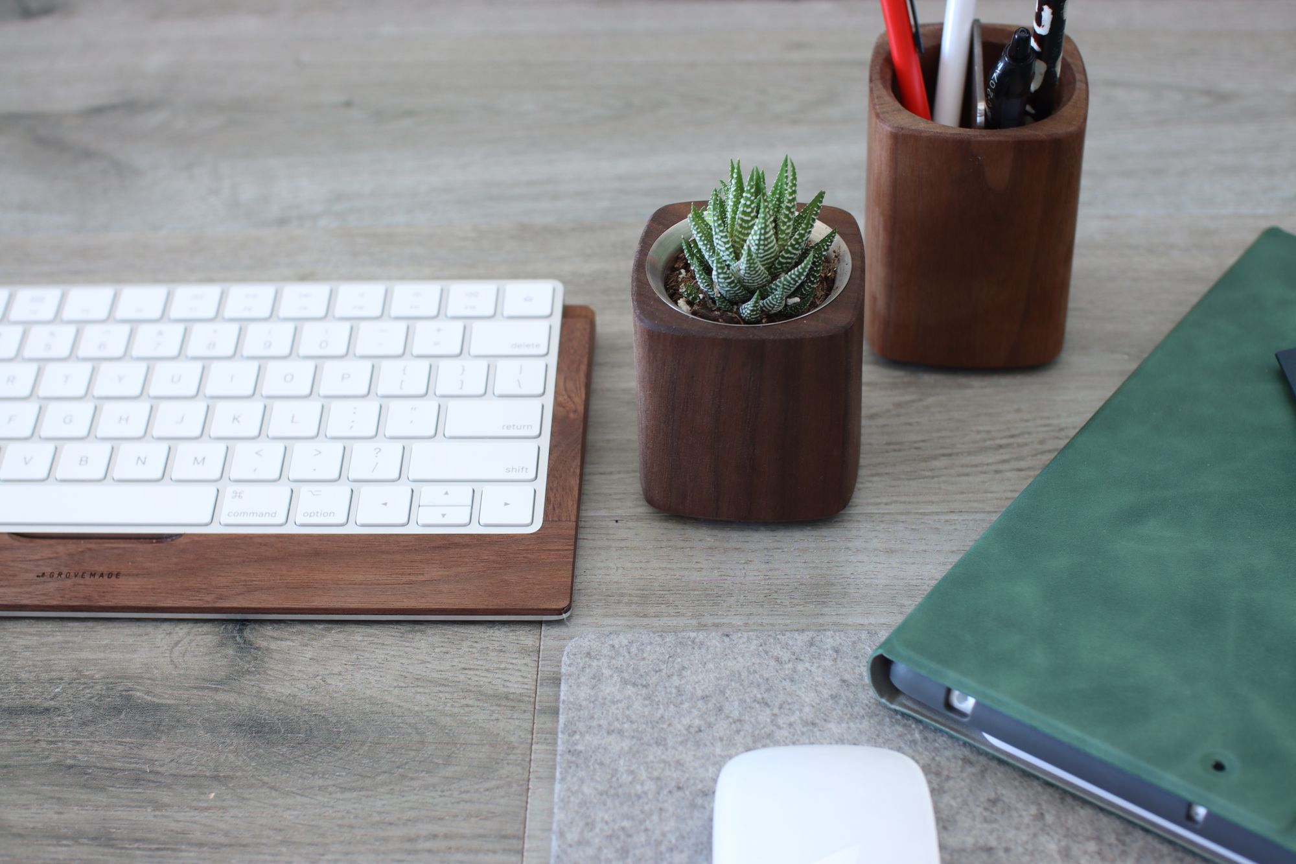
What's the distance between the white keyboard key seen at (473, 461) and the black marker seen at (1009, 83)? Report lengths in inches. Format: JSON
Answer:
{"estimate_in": 8.6}
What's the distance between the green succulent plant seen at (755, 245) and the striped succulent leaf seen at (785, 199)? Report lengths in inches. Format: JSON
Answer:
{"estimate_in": 0.8}
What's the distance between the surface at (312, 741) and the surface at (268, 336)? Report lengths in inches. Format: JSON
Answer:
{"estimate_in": 6.5}
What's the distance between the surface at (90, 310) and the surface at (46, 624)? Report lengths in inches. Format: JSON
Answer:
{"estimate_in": 5.3}
